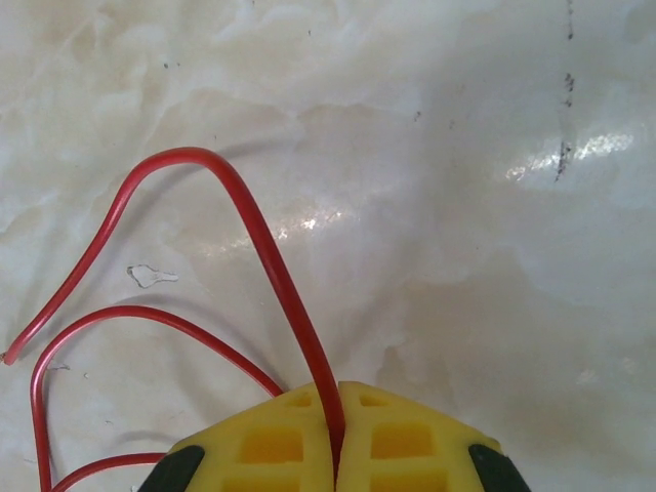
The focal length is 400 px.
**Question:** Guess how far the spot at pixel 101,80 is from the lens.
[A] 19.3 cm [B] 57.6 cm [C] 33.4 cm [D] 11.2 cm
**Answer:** D

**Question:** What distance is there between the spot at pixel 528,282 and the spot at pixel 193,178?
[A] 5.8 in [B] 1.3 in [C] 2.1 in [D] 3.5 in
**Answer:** D

